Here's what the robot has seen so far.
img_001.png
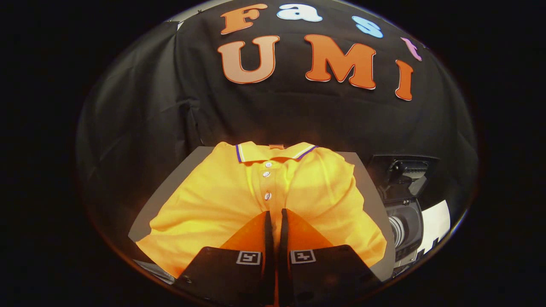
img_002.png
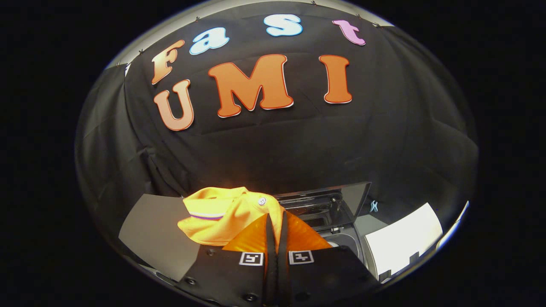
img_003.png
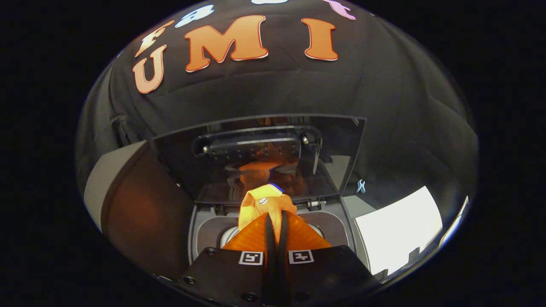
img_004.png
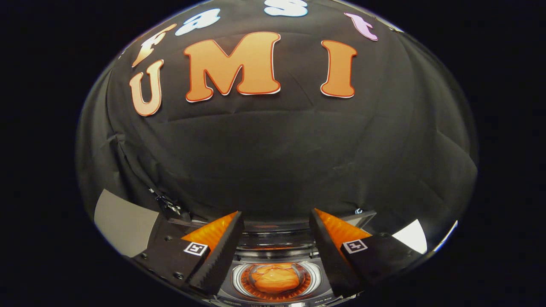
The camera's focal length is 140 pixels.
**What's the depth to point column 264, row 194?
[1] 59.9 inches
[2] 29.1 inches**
[2]

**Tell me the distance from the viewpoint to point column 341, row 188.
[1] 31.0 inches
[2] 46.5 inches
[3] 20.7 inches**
[1]

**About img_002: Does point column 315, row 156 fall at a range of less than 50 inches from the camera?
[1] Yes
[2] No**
[1]

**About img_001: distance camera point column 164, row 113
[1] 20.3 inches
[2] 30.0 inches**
[1]

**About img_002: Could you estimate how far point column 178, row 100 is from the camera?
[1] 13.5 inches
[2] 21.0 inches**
[2]

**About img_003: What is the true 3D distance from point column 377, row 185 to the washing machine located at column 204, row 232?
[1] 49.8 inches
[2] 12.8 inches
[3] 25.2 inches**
[1]

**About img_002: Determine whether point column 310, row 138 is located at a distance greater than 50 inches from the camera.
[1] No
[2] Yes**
[1]

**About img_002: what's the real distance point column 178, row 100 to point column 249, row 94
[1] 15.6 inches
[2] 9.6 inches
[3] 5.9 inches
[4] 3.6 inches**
[1]

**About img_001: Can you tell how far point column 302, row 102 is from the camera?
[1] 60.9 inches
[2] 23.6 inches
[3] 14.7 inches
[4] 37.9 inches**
[2]

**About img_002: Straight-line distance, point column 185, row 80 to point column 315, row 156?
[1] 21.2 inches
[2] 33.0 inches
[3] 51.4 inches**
[2]

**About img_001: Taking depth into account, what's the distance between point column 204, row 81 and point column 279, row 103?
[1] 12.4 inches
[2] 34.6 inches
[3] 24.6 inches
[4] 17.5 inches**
[4]

